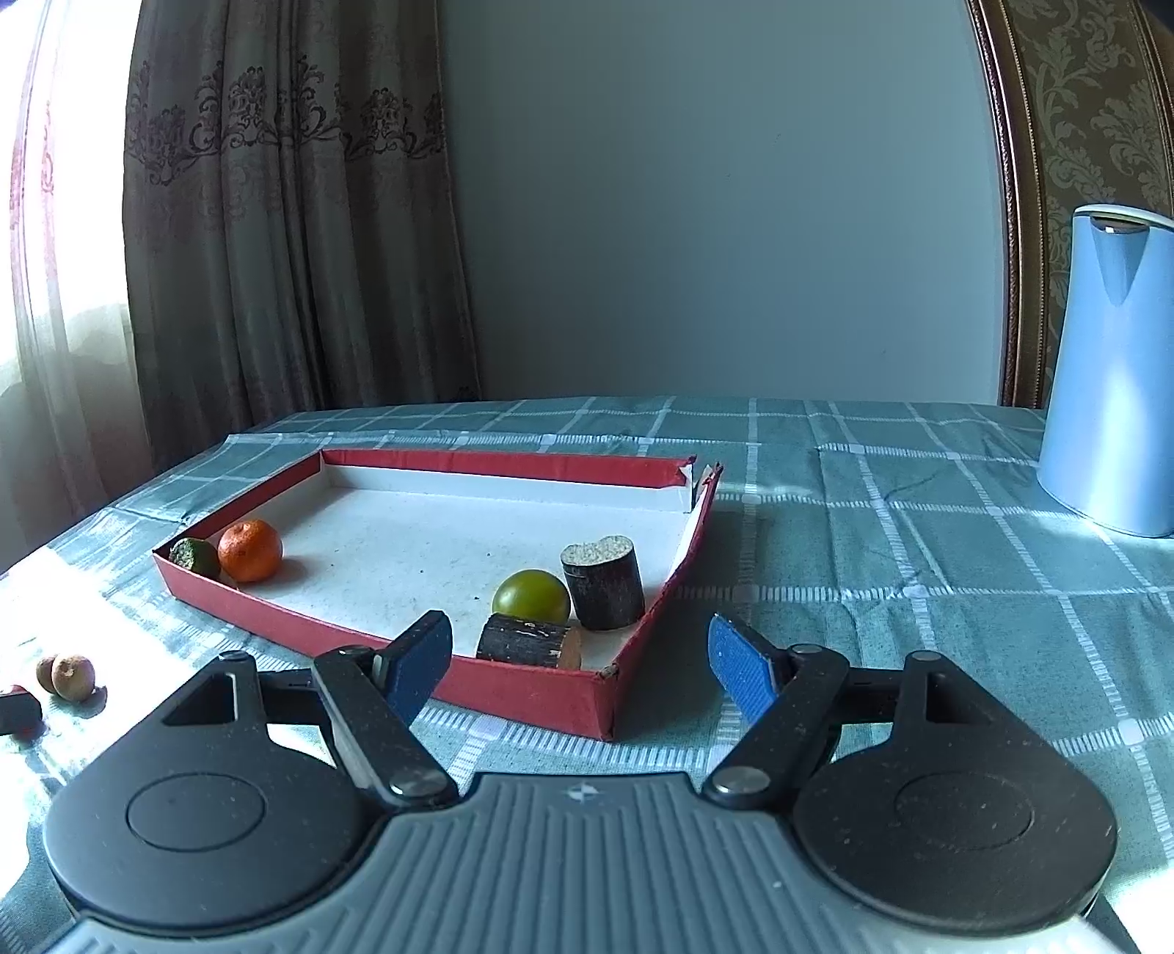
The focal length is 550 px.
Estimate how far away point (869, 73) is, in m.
0.681
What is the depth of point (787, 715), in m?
0.069
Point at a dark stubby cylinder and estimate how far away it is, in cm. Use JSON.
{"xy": [604, 585], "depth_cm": 23.8}
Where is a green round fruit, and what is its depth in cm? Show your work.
Pixel: (530, 595)
Opposite edges: (494, 591), (569, 599)
Size in the image = √((569 - 494)² + (599 - 591)²) = 75 px
Actual size ≈ 3.2 cm
Depth = focal length × actual size / size in the image = 550 × 3.2 / 75 = 23.5 cm
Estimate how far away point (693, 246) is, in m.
1.020
